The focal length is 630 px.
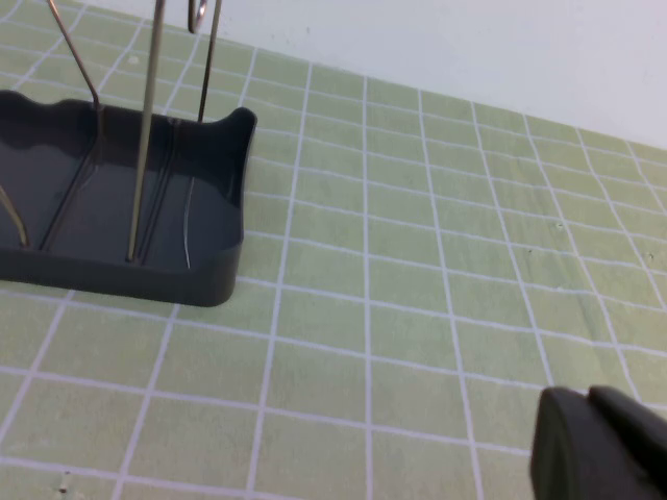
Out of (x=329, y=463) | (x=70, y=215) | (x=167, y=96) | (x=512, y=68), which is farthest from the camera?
(x=512, y=68)

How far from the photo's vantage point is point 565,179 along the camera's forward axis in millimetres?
514

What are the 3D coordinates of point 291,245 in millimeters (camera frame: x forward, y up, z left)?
(375, 11, 24)

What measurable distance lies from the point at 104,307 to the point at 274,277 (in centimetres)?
9.1

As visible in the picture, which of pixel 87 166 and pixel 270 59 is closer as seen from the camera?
pixel 87 166

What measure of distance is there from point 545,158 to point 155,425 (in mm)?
397

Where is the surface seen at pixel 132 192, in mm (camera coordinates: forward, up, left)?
(373, 42, 117)

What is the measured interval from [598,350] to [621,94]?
11.61 inches

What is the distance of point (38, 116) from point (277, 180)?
15.2 centimetres

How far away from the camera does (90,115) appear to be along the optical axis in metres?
0.396

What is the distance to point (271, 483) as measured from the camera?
0.868ft

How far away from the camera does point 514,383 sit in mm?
339

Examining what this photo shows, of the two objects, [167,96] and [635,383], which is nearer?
[635,383]

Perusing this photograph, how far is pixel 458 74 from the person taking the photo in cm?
55.9

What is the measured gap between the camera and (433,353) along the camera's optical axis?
13.41 inches

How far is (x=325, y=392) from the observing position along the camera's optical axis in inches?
11.99

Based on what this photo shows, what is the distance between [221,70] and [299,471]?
1.132ft

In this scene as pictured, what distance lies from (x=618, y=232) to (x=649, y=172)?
121 mm

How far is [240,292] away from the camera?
0.337 m

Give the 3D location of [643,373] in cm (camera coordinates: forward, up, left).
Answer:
(37.0, -6.4, -18.1)

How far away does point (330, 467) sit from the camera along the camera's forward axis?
0.277m

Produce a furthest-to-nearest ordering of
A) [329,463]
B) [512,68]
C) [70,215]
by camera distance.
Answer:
[512,68] > [70,215] > [329,463]
